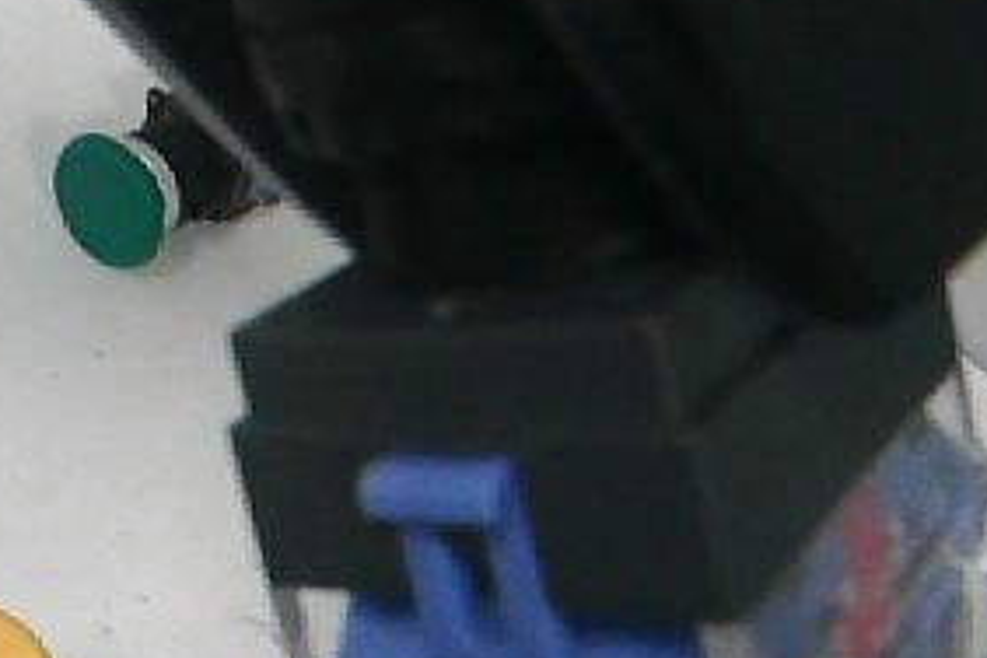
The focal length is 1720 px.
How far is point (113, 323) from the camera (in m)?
0.466
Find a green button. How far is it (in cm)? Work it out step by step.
Pixel: (120, 211)
Edges: (62, 151), (158, 247)
Size in pixels = sqrt((158 - 62)^2 + (247 - 151)^2) = 136 px
Real size: about 3.7 cm
Depth = focal length * real size / size in pixels = 1720 * 3.7 / 136 = 46.8 cm
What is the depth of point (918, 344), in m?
0.079
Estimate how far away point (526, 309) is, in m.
0.068
